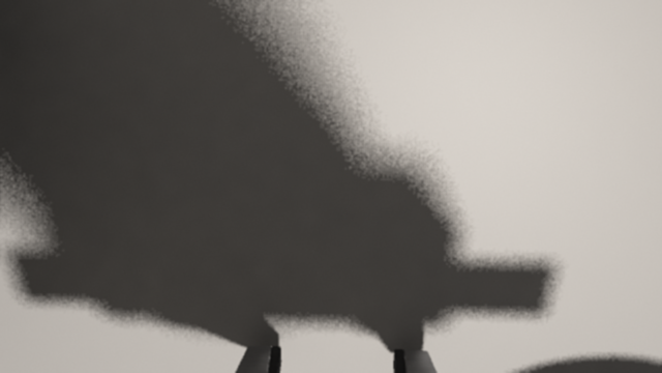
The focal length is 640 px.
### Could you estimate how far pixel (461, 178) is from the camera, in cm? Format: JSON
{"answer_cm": 12.4}

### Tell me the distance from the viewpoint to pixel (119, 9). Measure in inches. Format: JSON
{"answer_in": 4.3}

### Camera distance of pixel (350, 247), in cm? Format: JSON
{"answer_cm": 13.3}

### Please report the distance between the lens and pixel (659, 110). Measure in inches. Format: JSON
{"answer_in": 4.5}

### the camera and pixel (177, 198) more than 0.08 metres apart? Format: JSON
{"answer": true}

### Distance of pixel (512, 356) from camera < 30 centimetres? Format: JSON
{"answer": true}

